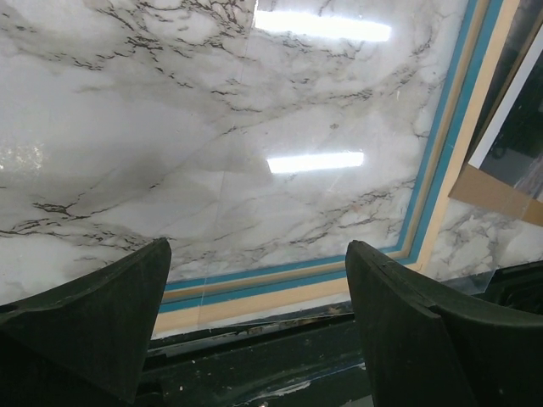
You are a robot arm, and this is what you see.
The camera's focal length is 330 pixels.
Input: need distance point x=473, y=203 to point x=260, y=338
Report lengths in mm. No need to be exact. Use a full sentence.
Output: Measured point to point, point x=473, y=203 and point x=260, y=338 are 208 mm apart.
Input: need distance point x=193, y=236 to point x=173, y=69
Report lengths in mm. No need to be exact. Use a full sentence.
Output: Measured point to point, point x=193, y=236 and point x=173, y=69 are 95 mm apart.
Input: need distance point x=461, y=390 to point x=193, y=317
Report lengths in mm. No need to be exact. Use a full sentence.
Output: Measured point to point, point x=461, y=390 and point x=193, y=317 are 190 mm apart.
